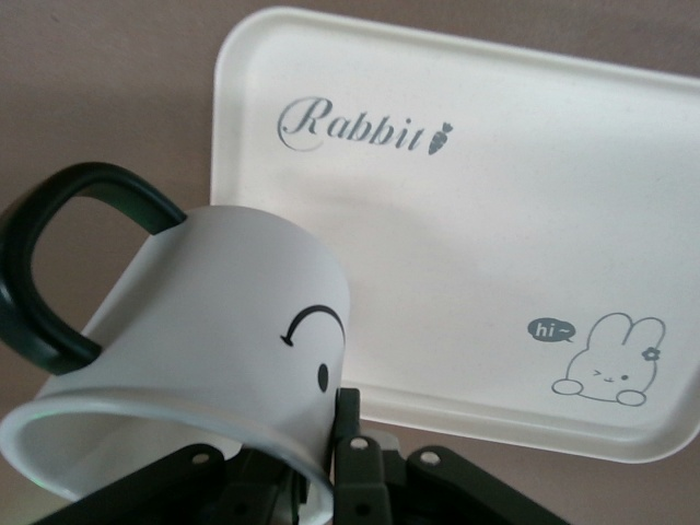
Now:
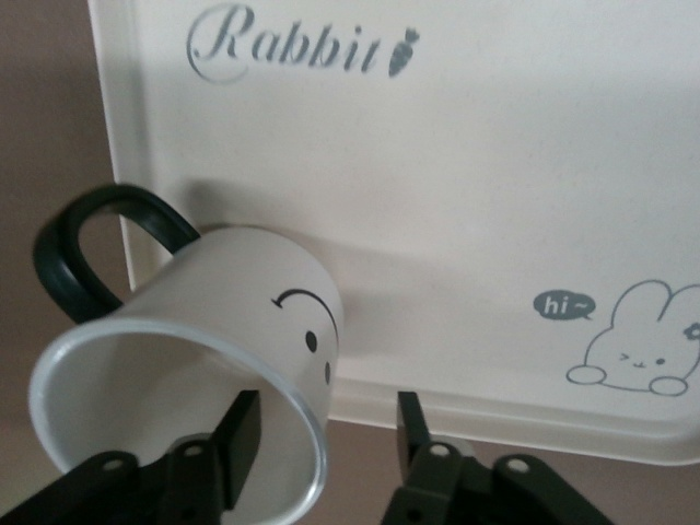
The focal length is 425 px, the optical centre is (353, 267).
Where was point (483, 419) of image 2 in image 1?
[484, 422]
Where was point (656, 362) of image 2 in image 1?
[621, 378]
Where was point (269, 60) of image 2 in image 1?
[340, 137]
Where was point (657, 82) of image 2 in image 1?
[621, 170]
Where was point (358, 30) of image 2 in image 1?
[408, 120]
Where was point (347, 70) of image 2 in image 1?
[397, 148]
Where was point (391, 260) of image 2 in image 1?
[418, 290]
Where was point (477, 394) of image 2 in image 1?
[480, 400]
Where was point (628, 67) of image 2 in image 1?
[600, 158]
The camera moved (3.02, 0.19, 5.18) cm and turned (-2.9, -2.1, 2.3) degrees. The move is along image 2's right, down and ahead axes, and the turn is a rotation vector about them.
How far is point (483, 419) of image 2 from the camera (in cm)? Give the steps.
Match in image 1: (484, 422)
Lens distortion: small
Corrected for the turn = (484, 422) rotated by (2.9, 2.1, -2.3) degrees = (505, 394)
Shift in y = 394 − 419 = -25 px
Pixels from centre = 394 − 267 = 127 px
Depth = (focal length × move down − pixels from centre × move ahead) / shift = (425 × 0.19 − 127 × 5.18) / (-25) = (80.75 − 657.86) / (-25) = -577.11 / (-25) = 23.1 cm
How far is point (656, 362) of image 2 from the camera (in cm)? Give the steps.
Match in image 1: (621, 378)
Lens distortion: small
Corrected for the turn = (621, 378) rotated by (2.9, 2.1, -2.3) degrees = (644, 346)
Shift in y = 346 − 362 = -16 px
Pixels from centre = 346 − 267 = 79 px
Depth = (focal length × move down − pixels from centre × move ahead) / shift = (425 × 0.19 − 79 × 5.18) / (-16) = (80.75 − 409.22) / (-16) = -328.47 / (-16) = 20.5 cm
